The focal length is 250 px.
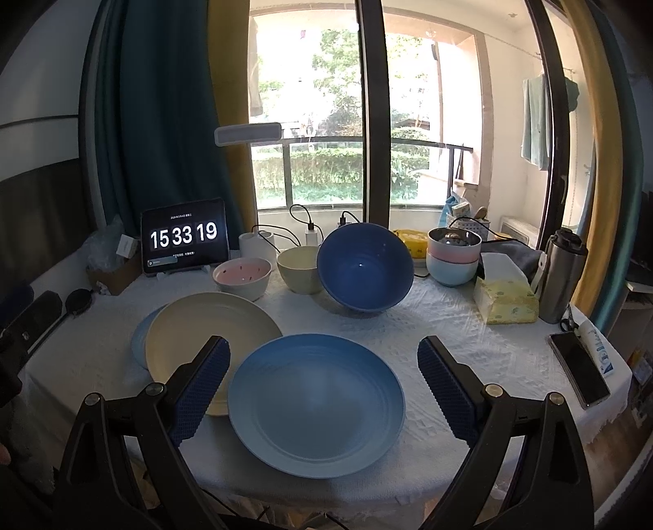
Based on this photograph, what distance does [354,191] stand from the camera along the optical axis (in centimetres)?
212.7

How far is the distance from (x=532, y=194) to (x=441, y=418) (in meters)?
2.59

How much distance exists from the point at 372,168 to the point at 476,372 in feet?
2.02

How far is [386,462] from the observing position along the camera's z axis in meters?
0.19

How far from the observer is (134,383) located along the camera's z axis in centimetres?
26.6

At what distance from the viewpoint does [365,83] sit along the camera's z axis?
56.0cm

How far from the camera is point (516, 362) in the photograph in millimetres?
277

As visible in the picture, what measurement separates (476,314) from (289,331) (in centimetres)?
34.1

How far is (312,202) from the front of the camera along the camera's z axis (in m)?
2.19

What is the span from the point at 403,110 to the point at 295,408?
227.6 centimetres

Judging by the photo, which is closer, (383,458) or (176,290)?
(383,458)

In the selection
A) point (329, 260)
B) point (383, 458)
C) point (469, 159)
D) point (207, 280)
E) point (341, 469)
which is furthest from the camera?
point (469, 159)

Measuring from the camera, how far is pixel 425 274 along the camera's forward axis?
1.805ft

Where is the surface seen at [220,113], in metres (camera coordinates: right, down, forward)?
(-0.244, -0.362, 0.480)

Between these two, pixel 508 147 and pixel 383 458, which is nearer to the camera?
pixel 383 458

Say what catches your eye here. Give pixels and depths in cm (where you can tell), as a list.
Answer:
- large dark blue bowl (365, 267): 49.8 cm
- steel flask (561, 277)
- phone (580, 369)
- cream bowl (298, 269)
- tissue box (506, 298): 35.2 cm
- pink bowl (243, 277)

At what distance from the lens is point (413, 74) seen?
158.8cm

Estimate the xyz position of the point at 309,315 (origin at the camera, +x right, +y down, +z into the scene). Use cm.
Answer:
(-2.3, 8.7, 44.3)
